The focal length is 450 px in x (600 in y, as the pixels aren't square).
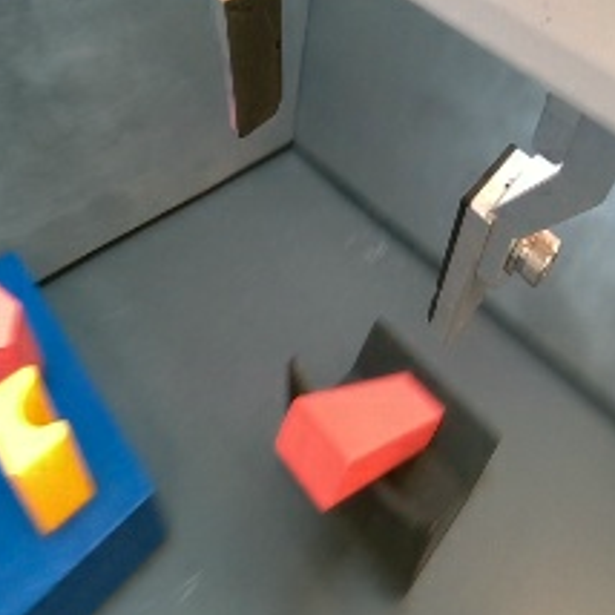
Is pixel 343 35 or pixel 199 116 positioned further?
pixel 343 35

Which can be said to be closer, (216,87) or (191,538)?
(191,538)

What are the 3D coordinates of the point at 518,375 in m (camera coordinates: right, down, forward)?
(0.193, 0.046, 0.409)

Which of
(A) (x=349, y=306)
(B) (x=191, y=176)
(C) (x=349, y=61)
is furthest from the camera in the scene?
(C) (x=349, y=61)

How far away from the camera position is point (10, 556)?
0.25 metres

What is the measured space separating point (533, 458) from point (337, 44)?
16.81 inches

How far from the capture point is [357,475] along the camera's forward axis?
24.2cm

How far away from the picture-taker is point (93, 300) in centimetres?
42.9

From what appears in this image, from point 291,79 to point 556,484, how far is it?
0.46 m

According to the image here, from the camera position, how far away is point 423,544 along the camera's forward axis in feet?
0.85

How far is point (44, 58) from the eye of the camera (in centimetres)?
43.3

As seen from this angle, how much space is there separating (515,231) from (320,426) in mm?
152

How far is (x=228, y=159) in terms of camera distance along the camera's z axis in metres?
0.54

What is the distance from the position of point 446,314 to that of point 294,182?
1.470ft

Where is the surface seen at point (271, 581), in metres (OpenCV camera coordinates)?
(-0.024, 0.137, 0.302)

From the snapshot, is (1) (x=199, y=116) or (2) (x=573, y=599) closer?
(2) (x=573, y=599)

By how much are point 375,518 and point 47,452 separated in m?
0.19

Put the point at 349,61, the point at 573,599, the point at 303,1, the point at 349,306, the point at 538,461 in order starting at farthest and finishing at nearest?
1. the point at 303,1
2. the point at 349,61
3. the point at 349,306
4. the point at 538,461
5. the point at 573,599

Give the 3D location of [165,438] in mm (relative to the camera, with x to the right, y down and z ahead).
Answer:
(-111, 77, 355)

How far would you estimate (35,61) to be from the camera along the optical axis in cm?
42.9

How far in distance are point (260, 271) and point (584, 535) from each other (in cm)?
32.6

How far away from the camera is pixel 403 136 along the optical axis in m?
0.51

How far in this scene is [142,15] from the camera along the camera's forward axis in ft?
1.58
